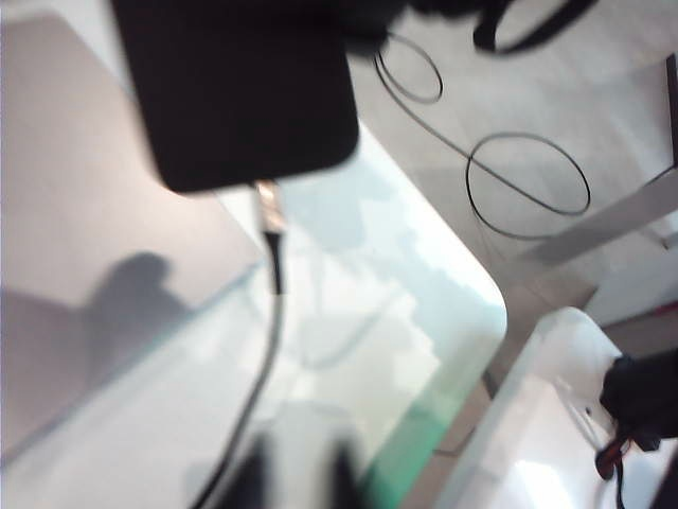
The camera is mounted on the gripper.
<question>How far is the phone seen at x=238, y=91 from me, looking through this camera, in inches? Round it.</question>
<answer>7 in.</answer>
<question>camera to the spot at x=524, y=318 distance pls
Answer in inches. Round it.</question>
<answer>56 in.</answer>
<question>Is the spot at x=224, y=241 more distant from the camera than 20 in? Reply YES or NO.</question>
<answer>NO.</answer>
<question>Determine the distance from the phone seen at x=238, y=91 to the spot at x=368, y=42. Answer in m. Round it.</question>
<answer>0.06 m.</answer>
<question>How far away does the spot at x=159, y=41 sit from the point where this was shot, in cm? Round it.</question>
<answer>16 cm.</answer>
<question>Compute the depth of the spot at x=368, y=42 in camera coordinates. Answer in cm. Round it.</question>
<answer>19 cm.</answer>
